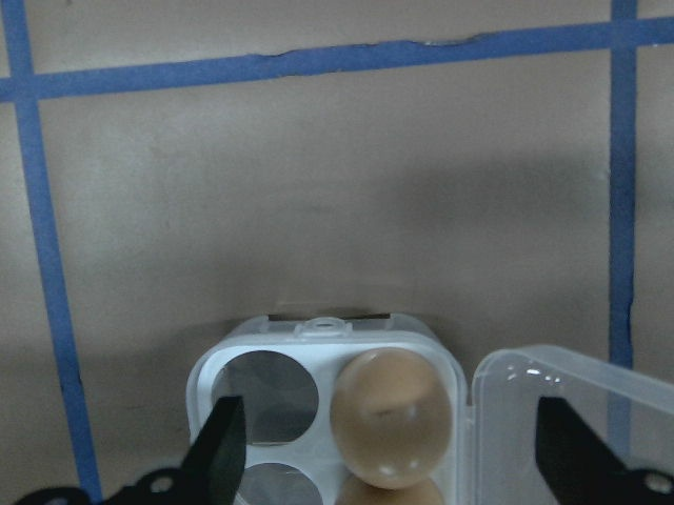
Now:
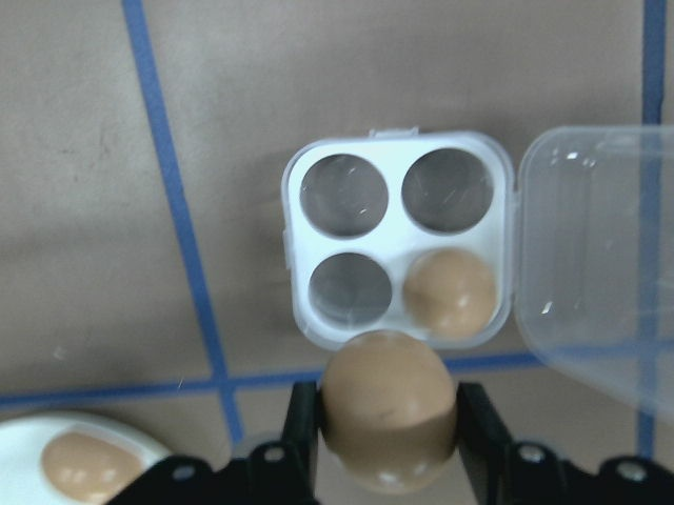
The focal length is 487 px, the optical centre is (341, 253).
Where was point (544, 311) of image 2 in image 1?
out of view
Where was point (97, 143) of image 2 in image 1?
out of view
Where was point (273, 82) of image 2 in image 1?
[191, 254]
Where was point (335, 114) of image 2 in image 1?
[262, 289]
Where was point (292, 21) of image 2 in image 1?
[214, 190]
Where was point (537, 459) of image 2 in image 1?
on the gripper
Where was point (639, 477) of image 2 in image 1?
on the gripper
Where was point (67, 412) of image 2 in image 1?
out of view
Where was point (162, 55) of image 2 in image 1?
[63, 221]
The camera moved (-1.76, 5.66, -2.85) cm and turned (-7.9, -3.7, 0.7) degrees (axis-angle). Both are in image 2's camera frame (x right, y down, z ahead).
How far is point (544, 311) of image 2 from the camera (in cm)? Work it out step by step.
In image 1: out of view, so can't triangulate
Depth by eye: about 26.6 cm
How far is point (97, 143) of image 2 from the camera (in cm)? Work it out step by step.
In image 1: out of view, so can't triangulate
Depth by eye: about 25.5 cm
